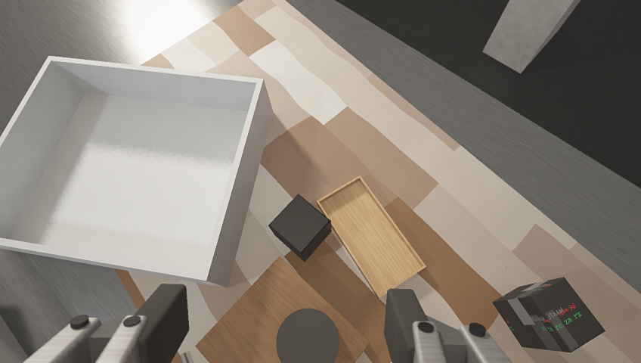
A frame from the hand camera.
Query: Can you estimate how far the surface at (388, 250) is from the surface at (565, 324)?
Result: approx. 5.6 inches
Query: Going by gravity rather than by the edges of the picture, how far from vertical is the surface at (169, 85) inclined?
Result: approx. 0°
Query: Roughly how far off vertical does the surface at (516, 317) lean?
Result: approx. 0°
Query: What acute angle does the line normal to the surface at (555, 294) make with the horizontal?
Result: approx. 90°
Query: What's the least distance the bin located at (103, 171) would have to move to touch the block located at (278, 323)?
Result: approx. 0.8 inches
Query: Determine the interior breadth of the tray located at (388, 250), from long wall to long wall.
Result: approx. 1.9 inches
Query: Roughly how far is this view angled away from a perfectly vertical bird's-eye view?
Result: approx. 23°
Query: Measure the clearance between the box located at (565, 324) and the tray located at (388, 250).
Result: approx. 2.5 inches
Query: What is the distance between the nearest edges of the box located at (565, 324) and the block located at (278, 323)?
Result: approx. 4.6 inches
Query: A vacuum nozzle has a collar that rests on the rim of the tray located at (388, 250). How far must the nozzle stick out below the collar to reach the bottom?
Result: approx. 0.3 inches
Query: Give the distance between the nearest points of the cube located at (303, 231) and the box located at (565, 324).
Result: approx. 6.2 inches
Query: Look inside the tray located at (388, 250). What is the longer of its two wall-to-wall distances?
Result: approx. 4.1 inches
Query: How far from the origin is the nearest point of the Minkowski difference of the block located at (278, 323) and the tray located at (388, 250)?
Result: approx. 1.3 inches
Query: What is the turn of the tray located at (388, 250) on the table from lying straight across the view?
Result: approx. 59°
